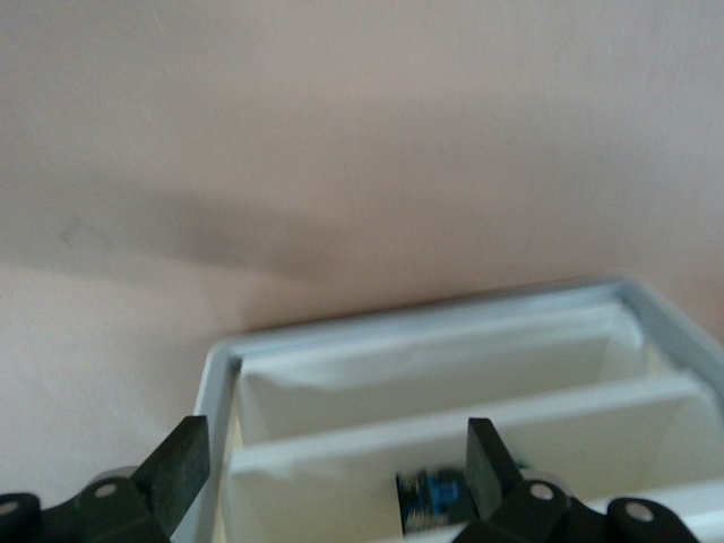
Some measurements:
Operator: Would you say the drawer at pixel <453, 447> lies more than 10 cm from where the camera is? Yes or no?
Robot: yes
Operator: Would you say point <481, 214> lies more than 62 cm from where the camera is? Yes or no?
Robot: no
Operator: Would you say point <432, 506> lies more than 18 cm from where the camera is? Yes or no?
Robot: yes
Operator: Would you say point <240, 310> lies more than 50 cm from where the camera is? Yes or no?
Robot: no
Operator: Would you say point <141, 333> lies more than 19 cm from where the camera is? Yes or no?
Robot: yes
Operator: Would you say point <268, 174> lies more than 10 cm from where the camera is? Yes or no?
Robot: yes
